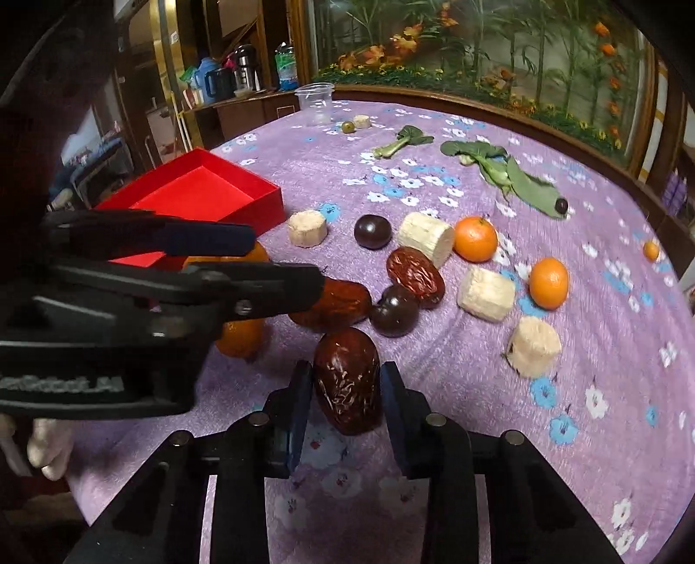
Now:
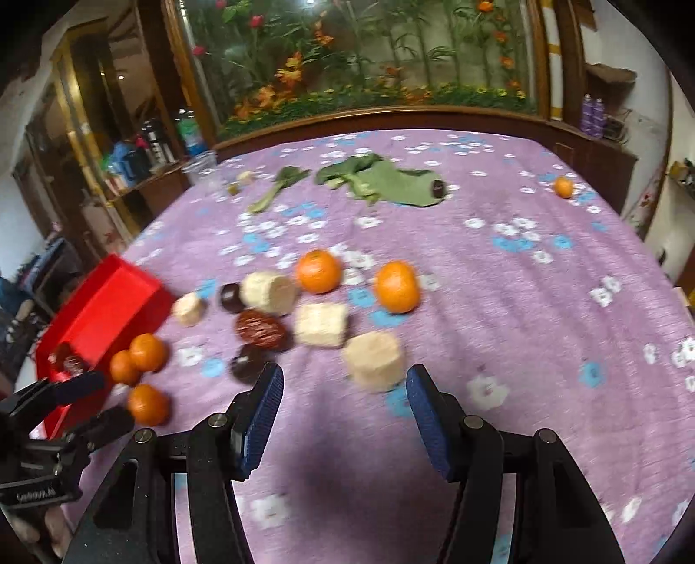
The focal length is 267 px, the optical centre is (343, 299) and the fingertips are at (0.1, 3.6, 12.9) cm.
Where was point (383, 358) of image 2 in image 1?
[552, 346]
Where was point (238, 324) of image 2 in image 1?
[387, 261]
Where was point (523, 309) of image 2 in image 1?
[621, 342]
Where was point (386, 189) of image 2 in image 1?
[517, 186]
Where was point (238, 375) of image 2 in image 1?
[380, 319]
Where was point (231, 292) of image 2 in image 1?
[370, 225]
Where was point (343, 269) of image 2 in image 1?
[496, 245]
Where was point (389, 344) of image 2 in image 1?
[551, 334]
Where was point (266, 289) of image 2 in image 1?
[439, 234]
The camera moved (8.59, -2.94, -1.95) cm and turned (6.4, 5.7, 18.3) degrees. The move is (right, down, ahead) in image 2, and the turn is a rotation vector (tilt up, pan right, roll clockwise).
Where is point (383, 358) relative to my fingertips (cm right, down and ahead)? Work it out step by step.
Match in image 1: (552, 346)
Lens distortion: too large to triangulate
Estimated depth ~ 14.2 cm
Right of the camera = (x - centre x) * depth / focal length = (383 - 343) * 14.2 / 267 = 2.1 cm
Down from the camera = (y - centre y) * depth / focal length = (358 - 299) * 14.2 / 267 = 3.1 cm
Offset = (right, down, depth) - fingertips = (2.1, 3.1, 14.2) - (0.1, 3.6, 12.9) = (2.0, -0.5, 1.3) cm
Between the fingers? maybe
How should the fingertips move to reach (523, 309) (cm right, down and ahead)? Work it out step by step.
Match in image 1: (621, 342)
Lens distortion: too large to triangulate
Estimated depth ~ 16.9 cm
Right of the camera ~ 13.6 cm
Down from the camera ~ 0.7 cm
Offset = (right, down, depth) - fingertips = (13.6, 0.7, 16.9) - (0.1, 3.6, 12.9) = (13.5, -2.9, 4.0) cm
Between the fingers? no
